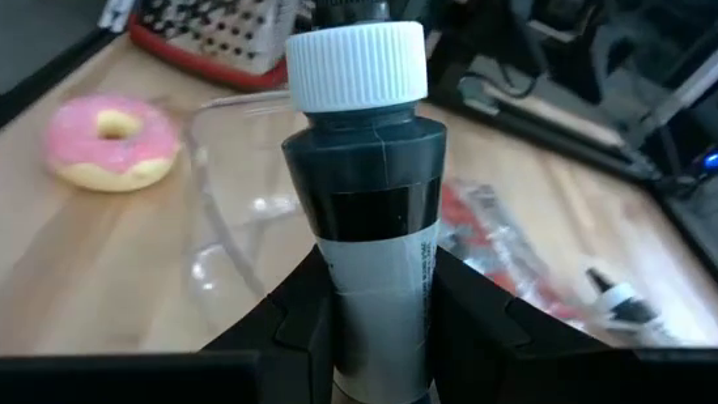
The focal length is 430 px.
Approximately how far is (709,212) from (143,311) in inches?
155.58

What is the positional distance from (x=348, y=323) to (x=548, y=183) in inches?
20.51

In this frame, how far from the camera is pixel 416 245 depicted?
85mm

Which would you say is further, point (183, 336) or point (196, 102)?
point (196, 102)

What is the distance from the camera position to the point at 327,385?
0.080 metres

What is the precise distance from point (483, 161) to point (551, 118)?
9.47 inches

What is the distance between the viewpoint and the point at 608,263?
0.467 metres

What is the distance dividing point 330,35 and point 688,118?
3.870m

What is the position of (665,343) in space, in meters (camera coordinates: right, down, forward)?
(0.249, 0.115, 0.352)

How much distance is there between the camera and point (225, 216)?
30.4cm

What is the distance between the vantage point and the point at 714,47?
13.902 ft

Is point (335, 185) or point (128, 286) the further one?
point (128, 286)

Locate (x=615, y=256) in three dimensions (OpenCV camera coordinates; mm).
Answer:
(287, 61, 482)

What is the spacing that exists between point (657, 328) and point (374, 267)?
14.91 inches

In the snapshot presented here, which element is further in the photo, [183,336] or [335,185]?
[183,336]

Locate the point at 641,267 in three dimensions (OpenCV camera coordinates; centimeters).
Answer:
(32.0, 7.4, 48.9)

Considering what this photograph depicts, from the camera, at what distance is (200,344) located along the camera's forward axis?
0.235m

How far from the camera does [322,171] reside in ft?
0.260

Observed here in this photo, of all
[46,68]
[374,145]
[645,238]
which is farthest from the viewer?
[645,238]

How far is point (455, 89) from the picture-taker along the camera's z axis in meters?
0.570

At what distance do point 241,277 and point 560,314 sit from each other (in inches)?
10.27

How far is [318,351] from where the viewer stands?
6.9 cm

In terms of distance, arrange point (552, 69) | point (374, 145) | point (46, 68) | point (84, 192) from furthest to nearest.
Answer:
point (552, 69), point (46, 68), point (84, 192), point (374, 145)
